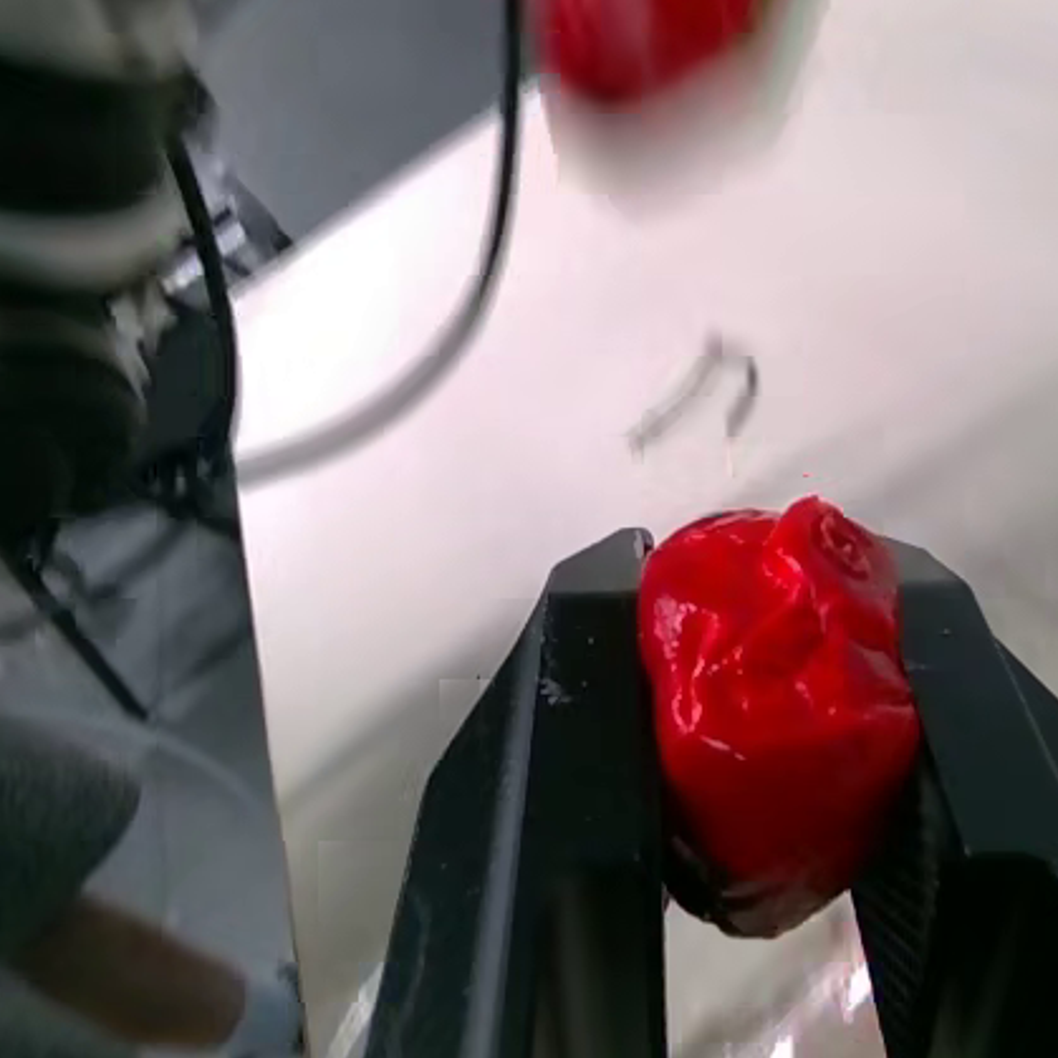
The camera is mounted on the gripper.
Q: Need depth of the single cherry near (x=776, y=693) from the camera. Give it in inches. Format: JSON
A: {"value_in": 2.5}
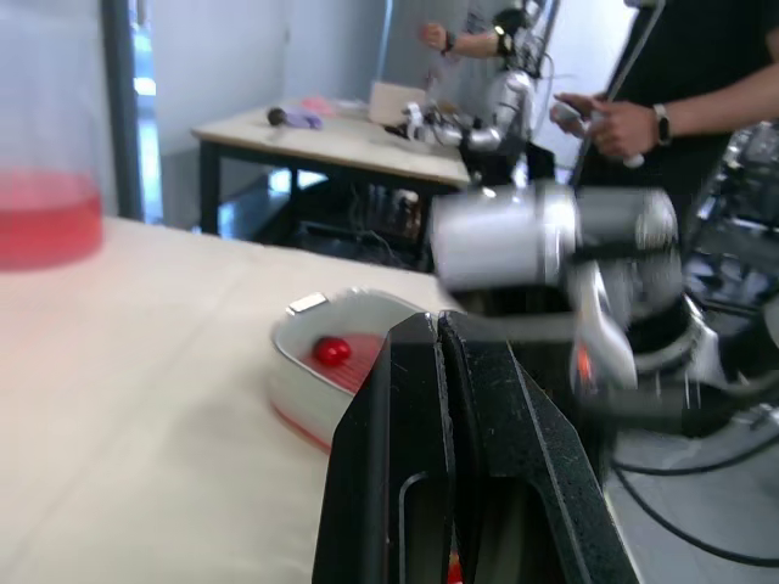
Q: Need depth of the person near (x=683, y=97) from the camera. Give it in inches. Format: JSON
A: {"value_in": 35.8}
